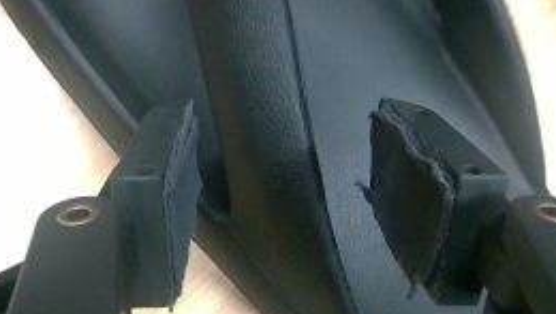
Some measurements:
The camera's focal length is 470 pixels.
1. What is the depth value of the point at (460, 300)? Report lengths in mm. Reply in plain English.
The camera sees the point at (460, 300) at a depth of 87 mm.
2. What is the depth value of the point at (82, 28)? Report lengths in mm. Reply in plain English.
The camera sees the point at (82, 28) at a depth of 128 mm.
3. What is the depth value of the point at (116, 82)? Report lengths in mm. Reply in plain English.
The camera sees the point at (116, 82) at a depth of 126 mm.
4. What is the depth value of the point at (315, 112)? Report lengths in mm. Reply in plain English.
The camera sees the point at (315, 112) at a depth of 168 mm.
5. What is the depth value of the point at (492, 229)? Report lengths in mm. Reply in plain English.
The camera sees the point at (492, 229) at a depth of 81 mm.
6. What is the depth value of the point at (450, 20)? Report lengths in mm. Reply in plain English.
The camera sees the point at (450, 20) at a depth of 188 mm.
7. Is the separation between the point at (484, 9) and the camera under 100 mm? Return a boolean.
false
